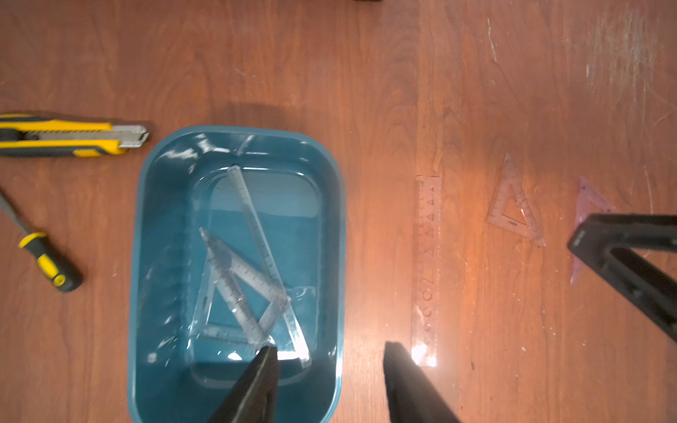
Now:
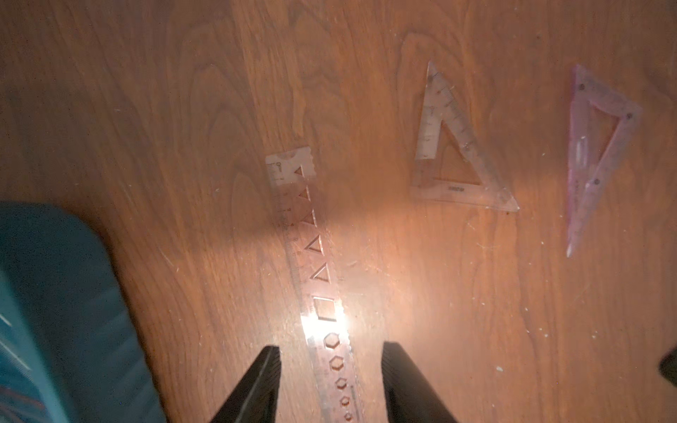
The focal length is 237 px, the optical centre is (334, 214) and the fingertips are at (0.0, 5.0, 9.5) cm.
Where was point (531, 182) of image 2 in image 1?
[553, 232]
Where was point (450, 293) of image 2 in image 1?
[500, 287]
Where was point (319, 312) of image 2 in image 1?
[424, 275]
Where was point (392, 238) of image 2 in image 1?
[473, 242]
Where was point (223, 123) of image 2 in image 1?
[399, 153]
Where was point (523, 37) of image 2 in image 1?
[555, 155]
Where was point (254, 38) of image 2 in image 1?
[424, 118]
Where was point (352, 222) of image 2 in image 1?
[452, 226]
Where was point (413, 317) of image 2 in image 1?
[476, 295]
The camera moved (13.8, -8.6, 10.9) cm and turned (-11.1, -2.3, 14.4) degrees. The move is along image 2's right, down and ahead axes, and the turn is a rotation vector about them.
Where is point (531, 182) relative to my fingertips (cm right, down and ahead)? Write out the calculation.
Match in image 1: (553, 232)
Lens distortion: small, but non-square pixels can throw off triangulation
Estimated depth ≈ 17.8 cm
Right of the camera = (x - centre x) × depth / focal length = (531 - 334) × 17.8 / 237 = 14.8 cm
Down from the camera = (y - centre y) × depth / focal length = (182 - 214) × 17.8 / 237 = -2.4 cm
From the fingertips = (right, down, depth) - fingertips = (14.8, -2.4, 17.8) - (0.0, 5.0, 9.5) = (14.8, -7.4, 8.3) cm
Is that point where the fingertips would close? no
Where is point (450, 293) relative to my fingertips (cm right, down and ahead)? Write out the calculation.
Match in image 1: (500, 287)
Lens distortion: small
Corrected for the turn = (500, 287) rotated by (11.1, 2.3, -14.4) degrees = (518, 197)
Disparity in y = 197 - 293 = -96 px
Pixels from centre = 197 - 214 = -17 px
Depth = (focal length × move down - pixels from centre × move ahead) / disparity = (237 × (-8.6) - (-17) × 10.9) / (-96) = (-2038.2 - (-185.3)) / (-96) = -1852.9 / (-96) = 19.3 cm
Right of the camera ≈ 9.5 cm
Down from the camera ≈ 6.1 cm
From the fingertips = (right, down, depth) - fingertips = (9.5, 6.1, 19.3) - (0.0, 5.0, 9.5) = (9.5, 1.1, 9.8) cm
Is that point where the fingertips would close? no
